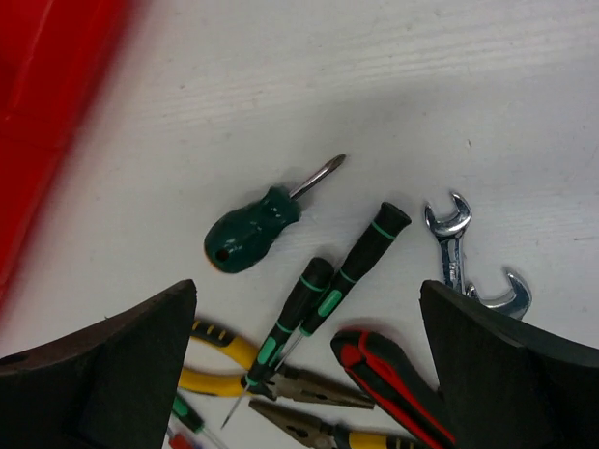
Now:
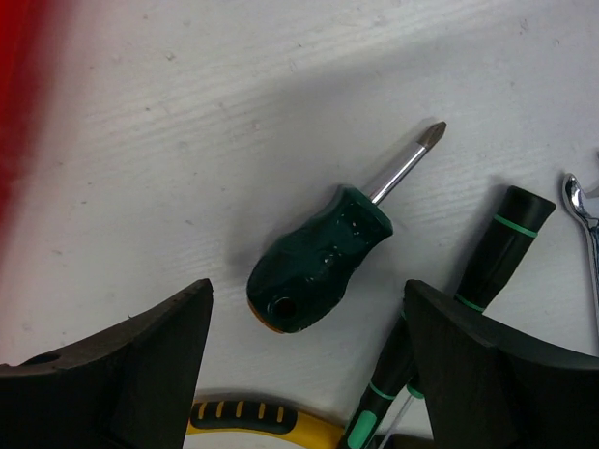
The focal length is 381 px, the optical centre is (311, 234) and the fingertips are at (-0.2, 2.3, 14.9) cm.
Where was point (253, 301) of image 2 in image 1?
[206, 248]
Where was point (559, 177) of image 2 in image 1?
[422, 203]
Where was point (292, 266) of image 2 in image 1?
[232, 230]
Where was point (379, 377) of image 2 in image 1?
[281, 316]
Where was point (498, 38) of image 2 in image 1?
[387, 105]
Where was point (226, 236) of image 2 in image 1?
[204, 204]
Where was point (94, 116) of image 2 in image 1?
[132, 115]
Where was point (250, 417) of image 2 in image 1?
[201, 331]
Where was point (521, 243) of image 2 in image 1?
[383, 243]
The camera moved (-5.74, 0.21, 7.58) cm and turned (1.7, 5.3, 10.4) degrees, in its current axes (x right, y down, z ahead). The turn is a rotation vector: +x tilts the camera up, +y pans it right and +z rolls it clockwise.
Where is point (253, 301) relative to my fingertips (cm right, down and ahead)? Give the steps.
In image 1: (206, 248)
Lens distortion: small
Corrected for the turn = (206, 248) rotated by (-1.7, -5.3, -10.4) degrees = (172, 282)
Disparity in x = 172 - 253 = -81 px
Pixels from centre = 172 - 311 = -139 px
Depth = (focal length · move right - pixels from centre · move ahead) / disparity = (381 · (-5.74) - (-139) · 7.58) / (-81) = (-2186.94 - (-1053.62)) / (-81) = -1133.32 / (-81) = 14.0 cm
Right of the camera = (x - centre x) · depth / focal length = (253 - 311) · 14.0 / 381 = -2.1 cm
Down from the camera = (y - centre y) · depth / focal length = (301 - 234) · 14.0 / 381 = 2.5 cm
Offset = (right, down, depth) - fingertips = (-2.1, 2.5, 14.0) - (-0.2, 2.3, 14.9) = (-1.9, 0.2, -0.9) cm
Would the fingertips close on that exact spot? yes
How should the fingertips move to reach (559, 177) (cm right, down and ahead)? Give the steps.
In image 1: (422, 203)
Lens distortion: small
Corrected for the turn = (422, 203) rotated by (-1.7, -5.3, -10.4) degrees = (378, 199)
Disparity in x = 378 - 559 = -181 px
Pixels from centre = 378 - 311 = 67 px
Depth = (focal length · move right - pixels from centre · move ahead) / disparity = (381 · (-5.74) - 67 · 7.58) / (-181) = (-2186.94 - 507.86) / (-181) = -2694.8 / (-181) = 14.9 cm
Right of the camera ≈ 9.9 cm
Down from the camera ≈ -2.3 cm
Offset = (right, down, depth) - fingertips = (9.9, -2.3, 14.9) - (-0.2, 2.3, 14.9) = (10.1, -4.6, 0.0) cm
Would the fingertips close on that exact spot? no
